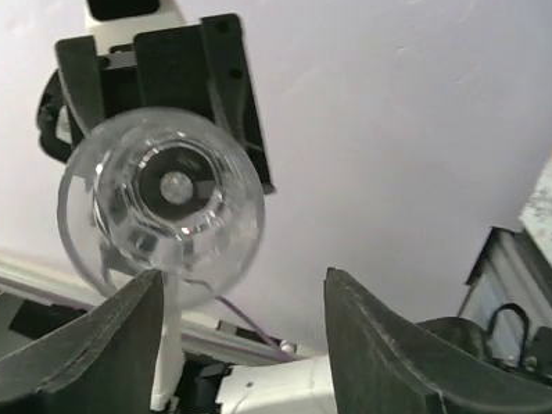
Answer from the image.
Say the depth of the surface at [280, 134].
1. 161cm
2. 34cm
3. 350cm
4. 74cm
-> 4. 74cm
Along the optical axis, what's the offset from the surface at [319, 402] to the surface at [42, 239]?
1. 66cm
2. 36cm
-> 2. 36cm
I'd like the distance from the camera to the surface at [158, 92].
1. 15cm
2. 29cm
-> 2. 29cm
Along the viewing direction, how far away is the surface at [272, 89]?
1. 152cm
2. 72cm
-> 2. 72cm
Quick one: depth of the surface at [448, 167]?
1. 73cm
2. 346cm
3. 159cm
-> 1. 73cm
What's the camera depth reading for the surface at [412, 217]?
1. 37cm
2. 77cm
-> 2. 77cm
